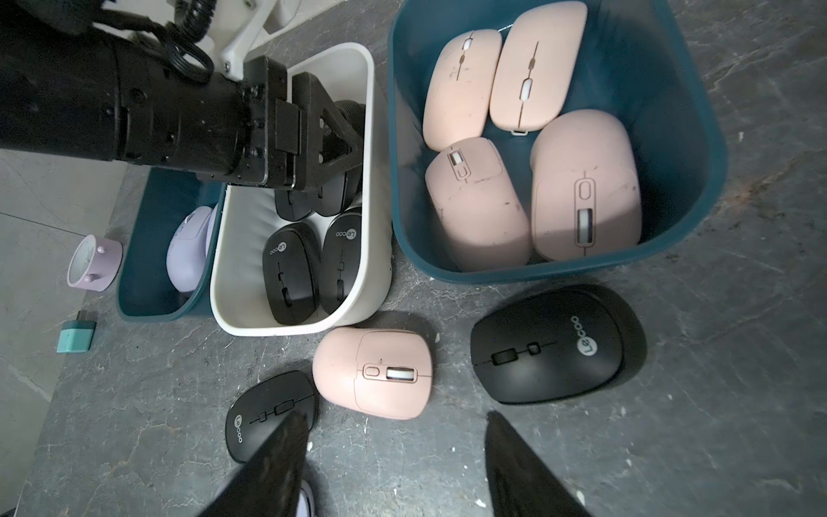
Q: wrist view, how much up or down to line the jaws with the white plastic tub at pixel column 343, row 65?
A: Up: 118 mm.
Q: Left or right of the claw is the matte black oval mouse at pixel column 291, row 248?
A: Left.
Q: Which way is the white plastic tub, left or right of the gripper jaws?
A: Left.
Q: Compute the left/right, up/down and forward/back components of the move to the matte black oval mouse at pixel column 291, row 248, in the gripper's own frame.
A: Left: 103 mm, down: 27 mm, forward: 186 mm.
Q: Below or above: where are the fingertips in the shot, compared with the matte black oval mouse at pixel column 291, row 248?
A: Below.
